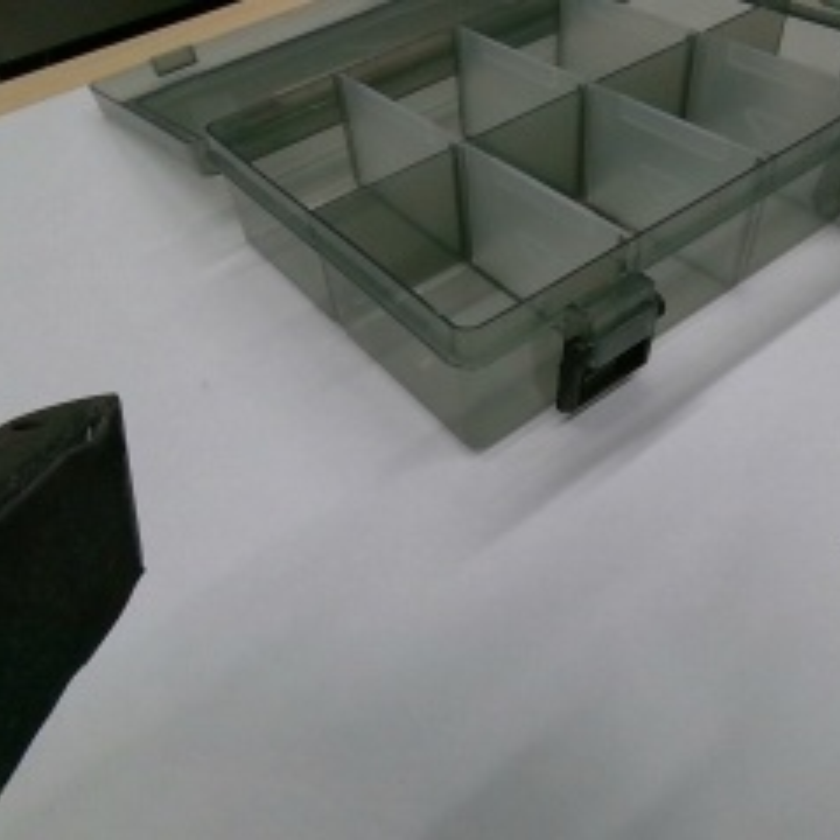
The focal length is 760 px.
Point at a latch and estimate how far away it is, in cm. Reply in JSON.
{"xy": [614, 320], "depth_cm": 17.2}
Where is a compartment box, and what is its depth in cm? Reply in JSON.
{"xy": [540, 257], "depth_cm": 20.5}
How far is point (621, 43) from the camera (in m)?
0.268
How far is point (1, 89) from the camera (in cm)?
41.3
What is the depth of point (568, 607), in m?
0.158
